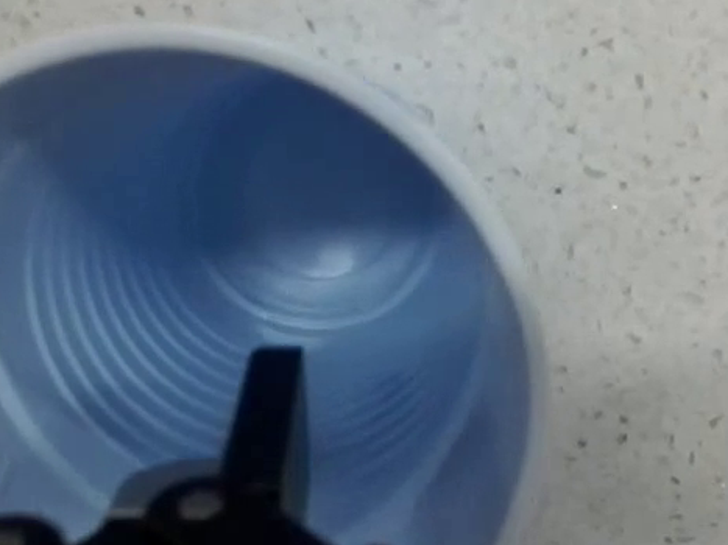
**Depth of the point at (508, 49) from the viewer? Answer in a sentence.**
Its depth is about 24.1 cm.

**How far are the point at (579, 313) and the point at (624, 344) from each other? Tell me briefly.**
Best guess: 1.3 cm.

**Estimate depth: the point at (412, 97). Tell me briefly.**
24.6 cm.

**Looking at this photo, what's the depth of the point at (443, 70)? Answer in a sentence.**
I'd say 24.4 cm.

